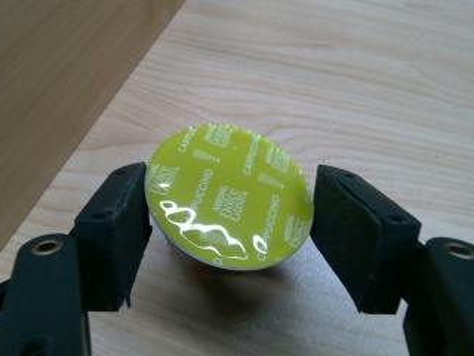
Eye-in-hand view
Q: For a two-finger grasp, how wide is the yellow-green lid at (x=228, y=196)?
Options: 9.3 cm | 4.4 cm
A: 4.4 cm
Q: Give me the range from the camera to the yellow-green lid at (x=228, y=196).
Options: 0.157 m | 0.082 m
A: 0.082 m
